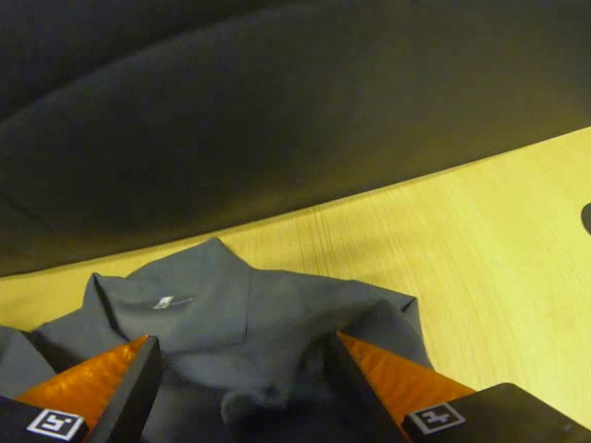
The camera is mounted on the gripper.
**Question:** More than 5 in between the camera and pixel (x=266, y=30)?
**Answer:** yes

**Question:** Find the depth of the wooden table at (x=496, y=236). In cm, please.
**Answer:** 27.8 cm, roughly.

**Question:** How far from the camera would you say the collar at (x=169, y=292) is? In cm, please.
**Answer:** Around 32.4 cm.

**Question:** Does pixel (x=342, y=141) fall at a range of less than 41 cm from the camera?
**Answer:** yes

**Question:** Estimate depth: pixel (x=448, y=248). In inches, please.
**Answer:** Around 11.3 in.

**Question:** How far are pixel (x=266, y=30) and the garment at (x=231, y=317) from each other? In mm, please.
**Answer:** Looks like 261 mm.

